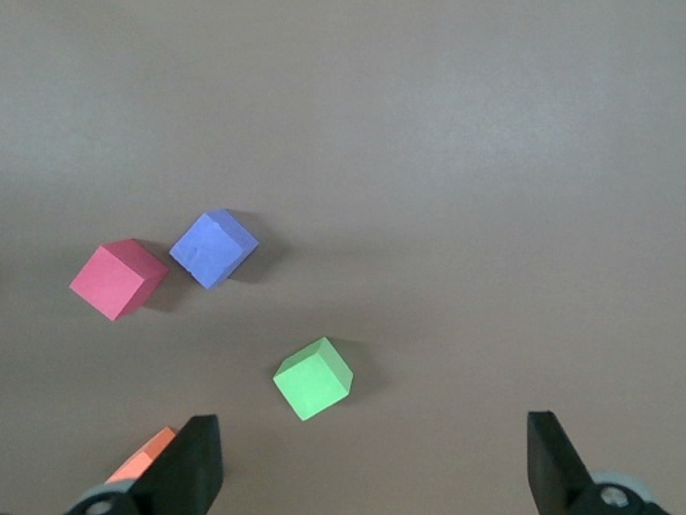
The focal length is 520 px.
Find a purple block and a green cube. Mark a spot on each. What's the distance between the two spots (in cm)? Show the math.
Purple block: pixel (216, 244), depth ≈ 55.0 cm
Green cube: pixel (316, 376), depth ≈ 56.6 cm
Offset across the image ≈ 17.7 cm
Depth offset = 56.6 - 55.0 = 1.6 cm
Total distance = √(offset across the image² + depth offset²) = √(17.7² + 1.6²) = 17.8 cm
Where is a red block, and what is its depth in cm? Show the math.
Location: (120, 275)
Opposite edges: (95, 308), (142, 249)
Apparent span = √((142 - 95)² + (308 - 249)²) = 75 px
Physical span ≈ 7.9 cm
Distance = focal length · physical span / apparent span = 520 · 7.9 / 75 = 54.8 cm
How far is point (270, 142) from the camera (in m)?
0.596
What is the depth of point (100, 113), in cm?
59.1
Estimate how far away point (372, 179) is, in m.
0.602
